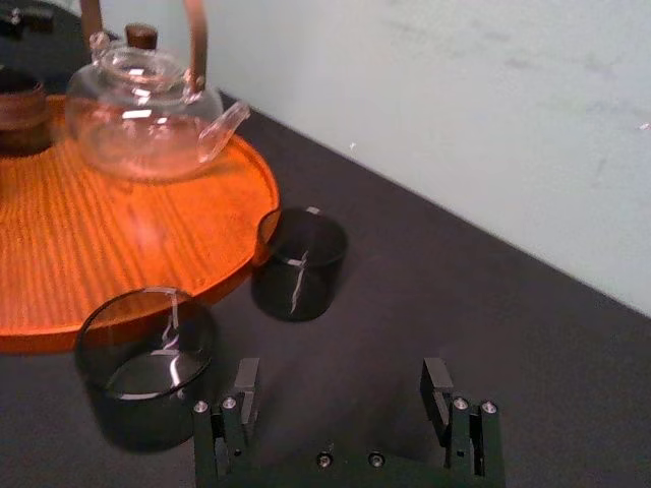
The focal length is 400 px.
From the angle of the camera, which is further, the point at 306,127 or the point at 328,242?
the point at 306,127

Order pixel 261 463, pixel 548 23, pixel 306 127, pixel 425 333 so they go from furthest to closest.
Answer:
pixel 306 127, pixel 548 23, pixel 425 333, pixel 261 463

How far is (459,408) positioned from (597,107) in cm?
33.6

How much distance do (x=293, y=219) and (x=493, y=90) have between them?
0.247m

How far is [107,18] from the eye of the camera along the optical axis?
0.702m

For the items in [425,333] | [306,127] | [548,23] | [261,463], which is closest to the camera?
[261,463]

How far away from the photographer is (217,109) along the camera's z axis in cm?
38.0

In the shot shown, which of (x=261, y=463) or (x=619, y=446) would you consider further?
(x=619, y=446)

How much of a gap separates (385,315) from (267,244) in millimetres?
113

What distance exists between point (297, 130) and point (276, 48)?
0.350 ft

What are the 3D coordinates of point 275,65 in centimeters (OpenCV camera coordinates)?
(-7.0, -24.6, 53.0)

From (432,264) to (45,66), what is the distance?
564 mm

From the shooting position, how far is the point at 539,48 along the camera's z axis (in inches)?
14.05

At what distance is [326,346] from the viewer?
0.283 metres

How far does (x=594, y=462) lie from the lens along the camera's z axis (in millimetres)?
256

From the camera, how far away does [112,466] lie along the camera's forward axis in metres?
0.198

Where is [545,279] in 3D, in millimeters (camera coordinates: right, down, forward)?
(220, 29, 401)

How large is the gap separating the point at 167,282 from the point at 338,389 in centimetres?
14.5

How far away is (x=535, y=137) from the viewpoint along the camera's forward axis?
1.289ft

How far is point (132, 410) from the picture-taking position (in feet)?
0.585

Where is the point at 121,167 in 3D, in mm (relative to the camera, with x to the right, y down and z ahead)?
(-185, -75, 358)

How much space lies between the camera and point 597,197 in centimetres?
38.7

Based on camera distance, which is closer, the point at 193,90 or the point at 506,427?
the point at 506,427
